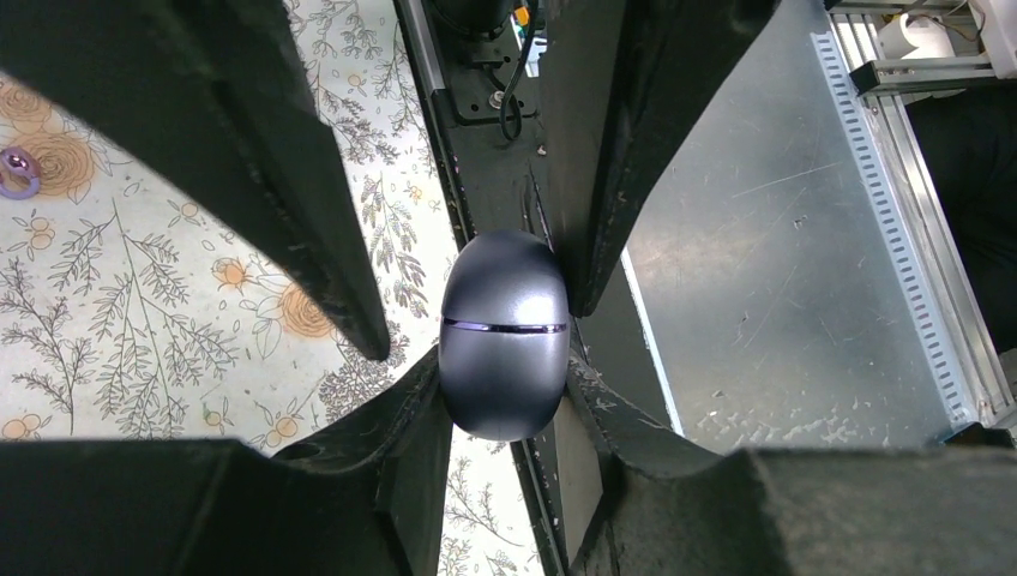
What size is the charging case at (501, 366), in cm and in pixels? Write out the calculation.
Real span ≈ 4.6 cm
Edge pixels: (496, 441), (513, 230)
Span in pixels = √((513 - 496)² + (441 - 230)²) = 212 px
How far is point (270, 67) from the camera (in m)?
0.068
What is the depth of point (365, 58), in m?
0.388
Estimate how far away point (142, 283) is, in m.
0.308
